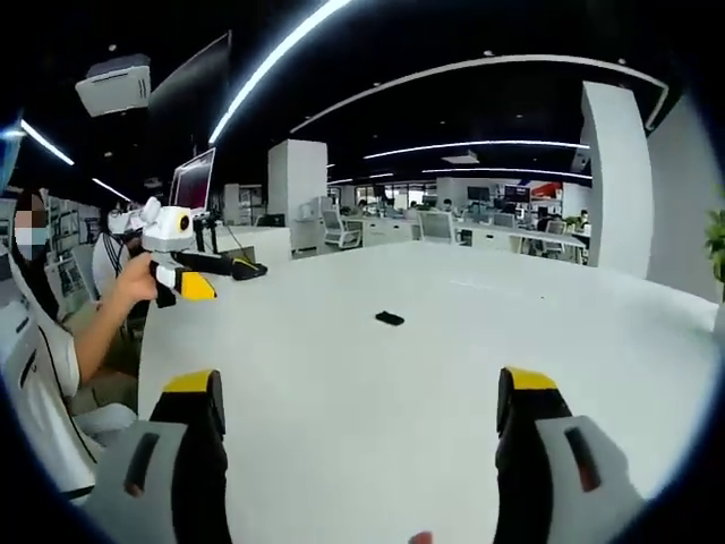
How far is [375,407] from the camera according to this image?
7.26 inches

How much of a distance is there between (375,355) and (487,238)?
96.09 inches

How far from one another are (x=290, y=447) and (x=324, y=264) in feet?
1.980

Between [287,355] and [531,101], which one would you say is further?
[531,101]

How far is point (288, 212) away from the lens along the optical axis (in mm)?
4920

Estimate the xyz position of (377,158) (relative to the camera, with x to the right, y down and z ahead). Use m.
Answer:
(0.371, -2.561, 4.996)

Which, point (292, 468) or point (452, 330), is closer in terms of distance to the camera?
point (292, 468)

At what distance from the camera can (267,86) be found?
2466mm

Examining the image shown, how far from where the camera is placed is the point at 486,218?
3813 mm

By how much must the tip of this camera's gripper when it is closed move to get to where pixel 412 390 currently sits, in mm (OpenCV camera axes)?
(38, 58, 76)

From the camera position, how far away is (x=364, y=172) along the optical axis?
524.0cm

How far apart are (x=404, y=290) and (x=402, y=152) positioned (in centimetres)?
505.4

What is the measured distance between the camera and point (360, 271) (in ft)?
2.073

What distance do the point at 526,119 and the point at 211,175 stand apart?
4345 millimetres

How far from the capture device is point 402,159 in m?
4.756

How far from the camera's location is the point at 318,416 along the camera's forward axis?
0.173m

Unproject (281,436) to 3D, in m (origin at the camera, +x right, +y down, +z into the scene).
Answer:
(-0.062, 0.130, 0.147)

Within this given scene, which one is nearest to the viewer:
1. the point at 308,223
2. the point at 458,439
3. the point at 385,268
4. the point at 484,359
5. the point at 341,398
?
the point at 458,439

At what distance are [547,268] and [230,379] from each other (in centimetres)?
90.2

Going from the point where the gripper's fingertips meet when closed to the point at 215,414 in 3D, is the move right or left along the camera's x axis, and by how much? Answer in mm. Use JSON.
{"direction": "left", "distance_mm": 70}

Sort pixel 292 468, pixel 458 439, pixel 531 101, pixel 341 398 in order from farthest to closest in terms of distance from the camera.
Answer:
pixel 531 101 → pixel 341 398 → pixel 458 439 → pixel 292 468

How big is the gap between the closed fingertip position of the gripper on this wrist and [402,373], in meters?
0.119

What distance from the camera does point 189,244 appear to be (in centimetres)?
29.2

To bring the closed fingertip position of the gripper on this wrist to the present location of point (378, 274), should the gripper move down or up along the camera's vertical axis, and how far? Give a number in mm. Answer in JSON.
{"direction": "up", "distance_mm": 46}

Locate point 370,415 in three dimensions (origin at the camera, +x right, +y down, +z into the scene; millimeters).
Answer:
(8, 122, 175)

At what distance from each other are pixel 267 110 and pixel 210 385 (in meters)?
4.477

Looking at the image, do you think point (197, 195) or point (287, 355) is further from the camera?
point (197, 195)
